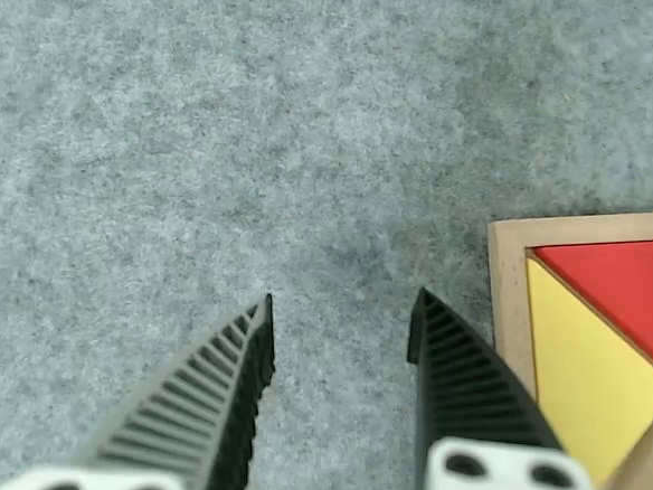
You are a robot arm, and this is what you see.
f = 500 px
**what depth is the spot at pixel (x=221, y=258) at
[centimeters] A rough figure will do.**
18

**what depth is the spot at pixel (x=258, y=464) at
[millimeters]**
178

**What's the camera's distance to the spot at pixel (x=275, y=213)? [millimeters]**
183

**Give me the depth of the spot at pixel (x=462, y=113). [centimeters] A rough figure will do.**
19

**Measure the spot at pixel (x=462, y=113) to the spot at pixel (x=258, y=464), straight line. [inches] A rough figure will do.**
6

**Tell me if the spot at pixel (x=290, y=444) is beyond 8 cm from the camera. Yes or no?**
yes

